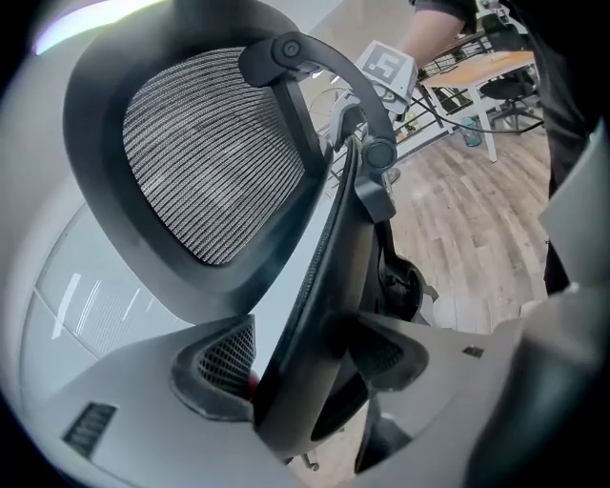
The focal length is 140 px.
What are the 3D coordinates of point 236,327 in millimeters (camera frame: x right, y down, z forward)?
(-49, 61, 90)

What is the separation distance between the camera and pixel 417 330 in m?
0.069

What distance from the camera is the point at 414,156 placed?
1410 millimetres

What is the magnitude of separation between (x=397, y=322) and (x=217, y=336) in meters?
0.120

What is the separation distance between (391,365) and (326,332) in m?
0.049

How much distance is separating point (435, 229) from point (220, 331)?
128.6cm

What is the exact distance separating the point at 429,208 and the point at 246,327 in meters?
1.435

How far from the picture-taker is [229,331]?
8.2 centimetres

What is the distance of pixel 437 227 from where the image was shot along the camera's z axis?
2.746 feet

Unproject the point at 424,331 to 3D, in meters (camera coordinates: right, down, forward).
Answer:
(0.075, 0.055, 0.066)

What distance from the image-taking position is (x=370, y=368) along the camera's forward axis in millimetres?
82

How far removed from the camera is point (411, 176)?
1.309m

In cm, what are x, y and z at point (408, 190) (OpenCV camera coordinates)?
(108.7, -56.4, 126.5)

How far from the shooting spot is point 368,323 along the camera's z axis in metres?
0.091

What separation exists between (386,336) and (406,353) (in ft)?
0.051

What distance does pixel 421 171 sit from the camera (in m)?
1.206

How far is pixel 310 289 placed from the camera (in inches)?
3.90
